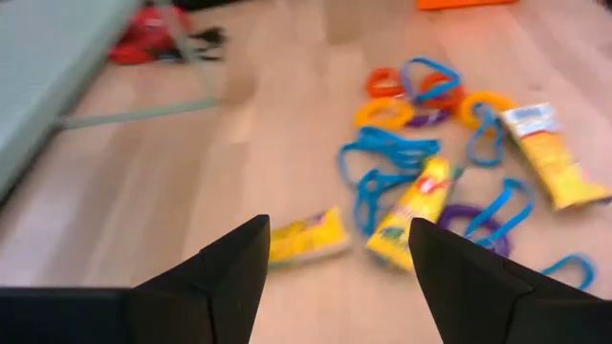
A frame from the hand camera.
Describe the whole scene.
A pair of dark gripper fingers points toward a light wood-like surface scattered with small yellow objects, blue looped items, and orange and purple rings. A pale grey object runs along the left edge, with something red and black near it in the background. Part of an orange object shows at the top edge.

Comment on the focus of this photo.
The photo is quite blurry, so labels and fine details can't be made out.

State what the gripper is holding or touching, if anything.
The gripper's dark fingers are open, and it doesn't appear to be holding anything.

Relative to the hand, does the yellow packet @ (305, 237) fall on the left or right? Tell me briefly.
Left, I think.

